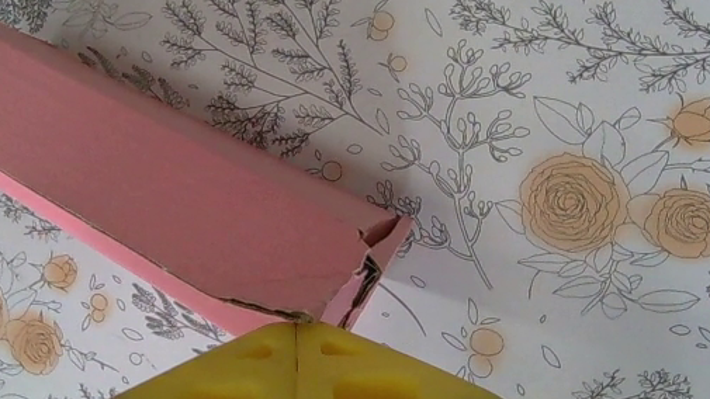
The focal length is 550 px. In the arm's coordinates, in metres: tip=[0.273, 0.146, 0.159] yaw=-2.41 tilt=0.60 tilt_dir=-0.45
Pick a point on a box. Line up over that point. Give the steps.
Box: pixel (115, 169)
Spot straight below the gripper: (376, 260)
Error right in the picture ~ -0.044 m
Error up in the picture ~ 0.034 m
Picture right, in the arm's axes = (cos(yaw), sin(yaw)) = (cos(-2.41), sin(-2.41)) = (-0.744, -0.668)
Picture up, in the arm's axes = (-sin(yaw), cos(yaw)) = (0.668, -0.744)
Move = error right * picture right + error up * picture up = -0.044 * (-0.744, -0.668) + 0.034 * (0.668, -0.744) = (0.055, 0.004) m
Target = tip + move = (0.273, 0.146) + (0.055, 0.004) = (0.328, 0.150) m
Length of the move = sqrt(0.055**2 + 0.004**2) = 0.055 m
Lined up already (within 0.02 m)? 0.055 >= 0.02, so no
